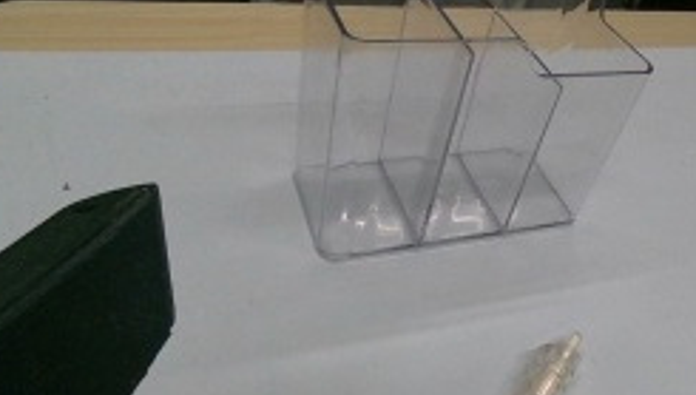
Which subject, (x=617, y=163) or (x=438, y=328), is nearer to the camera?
(x=438, y=328)

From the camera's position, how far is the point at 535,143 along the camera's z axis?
0.237 m

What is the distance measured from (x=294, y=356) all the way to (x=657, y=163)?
235mm

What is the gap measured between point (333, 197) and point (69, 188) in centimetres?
11.6

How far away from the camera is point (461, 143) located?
228 millimetres

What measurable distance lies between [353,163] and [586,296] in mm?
119

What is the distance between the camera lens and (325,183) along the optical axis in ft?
0.773

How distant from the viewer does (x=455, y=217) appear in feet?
0.851

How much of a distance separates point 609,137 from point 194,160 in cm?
18.5

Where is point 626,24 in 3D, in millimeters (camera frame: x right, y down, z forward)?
(237, -148, 501)

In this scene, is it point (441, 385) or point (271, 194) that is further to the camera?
point (271, 194)

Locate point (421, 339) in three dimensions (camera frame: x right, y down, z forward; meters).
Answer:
(0.029, 0.054, 0.234)

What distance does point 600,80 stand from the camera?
0.732 ft

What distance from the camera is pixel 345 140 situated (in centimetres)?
21.8

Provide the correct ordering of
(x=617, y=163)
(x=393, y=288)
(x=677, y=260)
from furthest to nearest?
(x=617, y=163) → (x=677, y=260) → (x=393, y=288)

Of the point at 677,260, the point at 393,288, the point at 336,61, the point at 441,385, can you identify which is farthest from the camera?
the point at 677,260

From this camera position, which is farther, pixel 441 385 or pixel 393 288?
pixel 393 288

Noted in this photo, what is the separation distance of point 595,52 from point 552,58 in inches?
0.82

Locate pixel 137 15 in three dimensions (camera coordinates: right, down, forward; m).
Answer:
(-0.135, -0.118, 0.420)

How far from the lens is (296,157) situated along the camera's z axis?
0.912 feet

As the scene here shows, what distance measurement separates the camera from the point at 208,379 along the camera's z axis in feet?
0.706

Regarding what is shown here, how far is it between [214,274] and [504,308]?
117mm

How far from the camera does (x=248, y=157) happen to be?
11.82 inches
